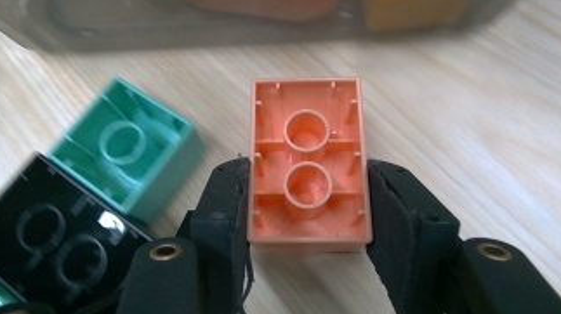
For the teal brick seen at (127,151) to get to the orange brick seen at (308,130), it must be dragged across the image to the right.
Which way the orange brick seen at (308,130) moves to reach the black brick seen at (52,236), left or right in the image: left.
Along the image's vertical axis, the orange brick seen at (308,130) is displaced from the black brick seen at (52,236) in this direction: up.
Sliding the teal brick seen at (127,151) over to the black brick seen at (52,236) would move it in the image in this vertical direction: down.
